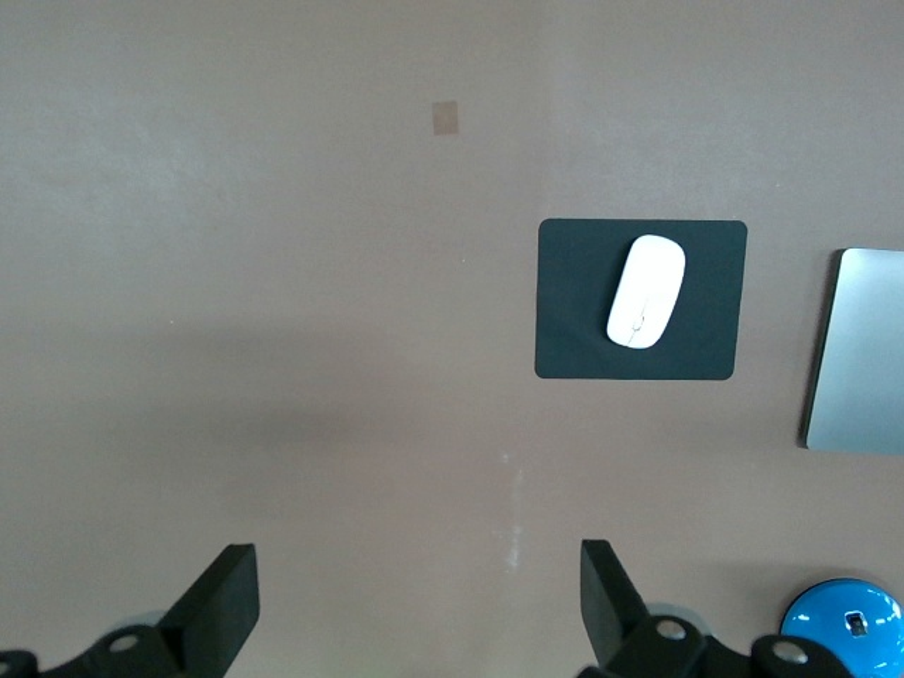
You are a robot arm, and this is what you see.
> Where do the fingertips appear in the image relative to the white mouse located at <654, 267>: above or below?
The fingertips appear below the white mouse located at <654, 267> in the image.
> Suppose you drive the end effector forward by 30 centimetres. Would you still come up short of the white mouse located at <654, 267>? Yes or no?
yes
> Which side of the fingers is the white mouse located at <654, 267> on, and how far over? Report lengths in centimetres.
The sideways correction needed to align the end effector with the white mouse located at <654, 267> is 20.1 centimetres to the right.
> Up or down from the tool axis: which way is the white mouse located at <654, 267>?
In the end effector's frame, pointing straight at the white mouse located at <654, 267> requires the gripper to move up.
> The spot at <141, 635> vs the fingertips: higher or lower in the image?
In the image, the spot at <141, 635> appears lower than the fingertips.
